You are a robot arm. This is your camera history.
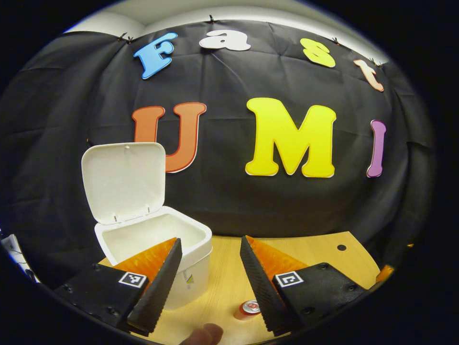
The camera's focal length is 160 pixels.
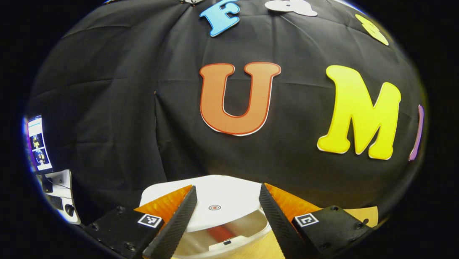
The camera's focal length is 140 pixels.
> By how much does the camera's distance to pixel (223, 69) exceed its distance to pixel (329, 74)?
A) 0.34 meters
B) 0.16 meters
B) 0.16 meters
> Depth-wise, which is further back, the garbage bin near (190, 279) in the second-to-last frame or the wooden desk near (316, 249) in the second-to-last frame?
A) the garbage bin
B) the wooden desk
B) the wooden desk
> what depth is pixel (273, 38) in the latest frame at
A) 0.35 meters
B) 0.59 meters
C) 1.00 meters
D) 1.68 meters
A) 0.35 meters
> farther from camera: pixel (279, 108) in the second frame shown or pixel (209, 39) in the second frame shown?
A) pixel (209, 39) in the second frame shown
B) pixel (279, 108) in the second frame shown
A) pixel (209, 39) in the second frame shown
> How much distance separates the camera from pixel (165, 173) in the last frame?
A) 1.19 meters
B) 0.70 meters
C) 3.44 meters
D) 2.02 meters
B) 0.70 meters
